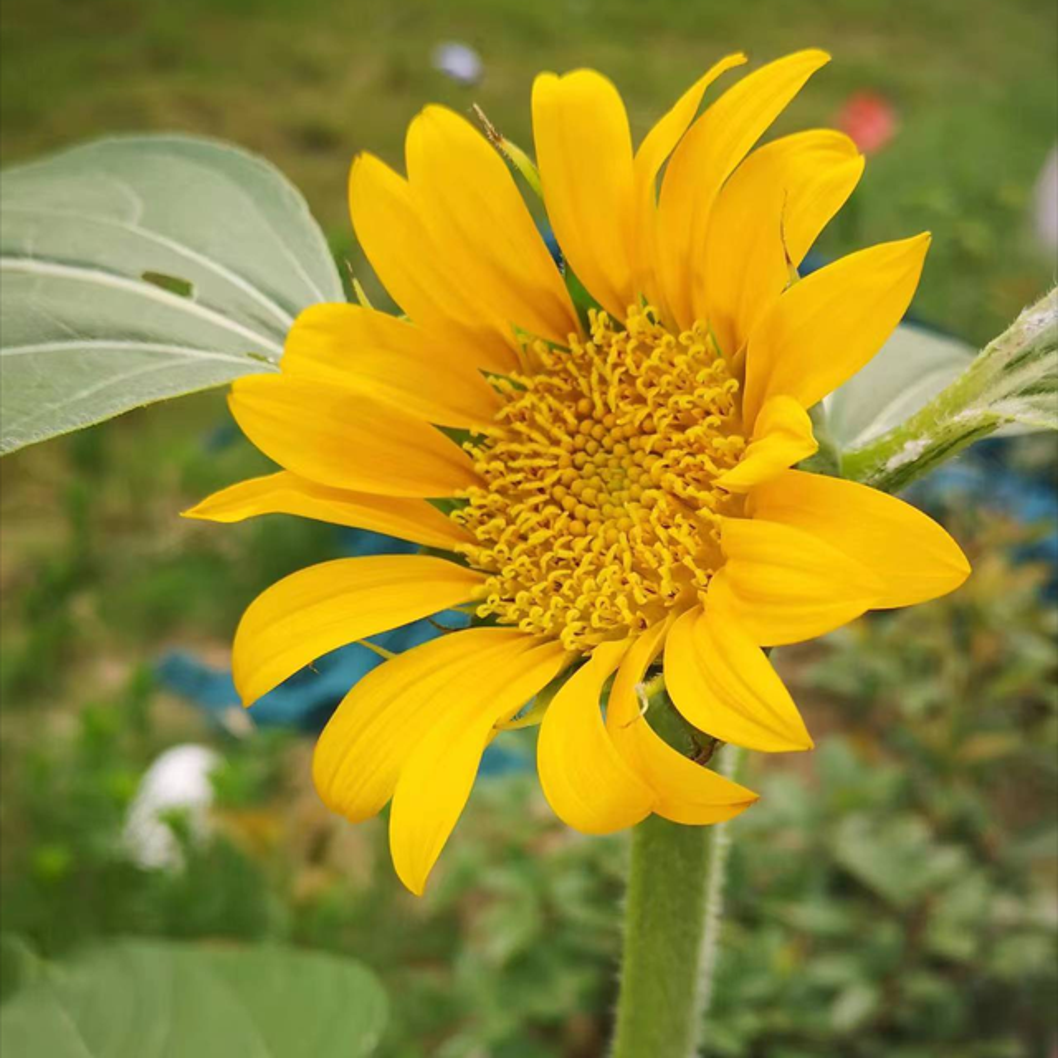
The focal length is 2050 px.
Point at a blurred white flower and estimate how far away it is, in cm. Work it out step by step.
Location: (167, 799)
Opposite edges: (141, 865), (199, 746)
Apparent size = √((199 − 141)² + (865 − 746)²) = 132 px
True size ≈ 4.0 cm
Distance = focal length × true size ÷ apparent size = 2050 × 4.0 ÷ 132 = 62.1 cm
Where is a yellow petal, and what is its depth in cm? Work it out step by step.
Location: (333, 509)
Opposite edges: (184, 513), (468, 536)
Apparent size = √((468 − 184)² + (536 − 513)²) = 285 px
True size ≈ 4.5 cm
Distance = focal length × true size ÷ apparent size = 2050 × 4.5 ÷ 285 = 32.4 cm
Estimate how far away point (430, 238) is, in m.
0.320
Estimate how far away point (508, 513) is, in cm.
34.2
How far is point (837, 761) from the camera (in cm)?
59.2
